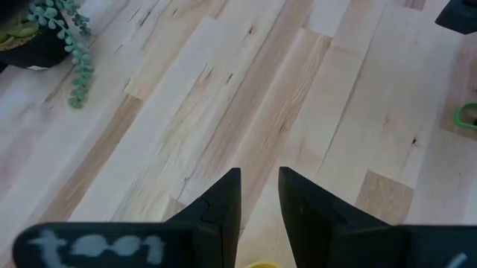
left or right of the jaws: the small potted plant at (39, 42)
Looks like left.
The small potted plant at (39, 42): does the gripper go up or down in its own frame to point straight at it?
The gripper should go up.
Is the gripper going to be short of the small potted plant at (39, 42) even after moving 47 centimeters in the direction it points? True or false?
False.
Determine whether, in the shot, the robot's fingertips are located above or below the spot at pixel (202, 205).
In the shot, the robot's fingertips are above the spot at pixel (202, 205).
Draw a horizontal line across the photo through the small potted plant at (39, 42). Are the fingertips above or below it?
The fingertips appear below the small potted plant at (39, 42) in the photo.
